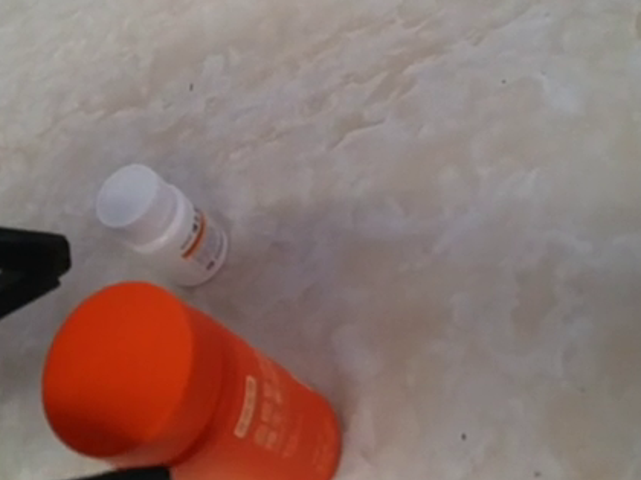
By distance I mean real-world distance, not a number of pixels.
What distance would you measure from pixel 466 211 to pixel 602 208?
5.4 cm

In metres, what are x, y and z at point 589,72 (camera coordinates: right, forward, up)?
(0.114, 0.315, 0.071)

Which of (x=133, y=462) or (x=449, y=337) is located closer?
(x=133, y=462)

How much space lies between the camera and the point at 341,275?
0.319 metres

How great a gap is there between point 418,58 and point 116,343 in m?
0.209

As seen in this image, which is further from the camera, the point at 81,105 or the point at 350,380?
the point at 81,105

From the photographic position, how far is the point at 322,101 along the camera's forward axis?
0.365 metres

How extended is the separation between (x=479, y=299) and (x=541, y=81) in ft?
0.334

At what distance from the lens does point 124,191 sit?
1.007ft

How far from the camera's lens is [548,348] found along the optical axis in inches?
10.68

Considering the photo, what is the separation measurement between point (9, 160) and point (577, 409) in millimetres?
346

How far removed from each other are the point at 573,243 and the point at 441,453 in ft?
0.302

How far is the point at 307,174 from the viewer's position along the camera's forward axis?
349mm

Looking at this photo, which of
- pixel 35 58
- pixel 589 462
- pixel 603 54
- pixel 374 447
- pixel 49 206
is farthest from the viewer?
pixel 35 58

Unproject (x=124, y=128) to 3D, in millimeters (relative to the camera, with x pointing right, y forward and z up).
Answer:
(-106, 412, 60)

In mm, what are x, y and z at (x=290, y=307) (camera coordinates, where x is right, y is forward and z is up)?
(-12, 322, -28)

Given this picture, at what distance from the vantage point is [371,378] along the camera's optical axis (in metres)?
0.293

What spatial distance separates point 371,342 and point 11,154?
26.6 centimetres

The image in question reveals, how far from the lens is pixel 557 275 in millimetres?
282

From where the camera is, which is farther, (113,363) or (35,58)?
(35,58)

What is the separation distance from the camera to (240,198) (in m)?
0.358

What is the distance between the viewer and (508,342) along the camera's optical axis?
0.278 m

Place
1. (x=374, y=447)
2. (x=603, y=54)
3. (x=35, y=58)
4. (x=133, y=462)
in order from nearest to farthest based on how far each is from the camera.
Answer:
(x=133, y=462)
(x=374, y=447)
(x=603, y=54)
(x=35, y=58)
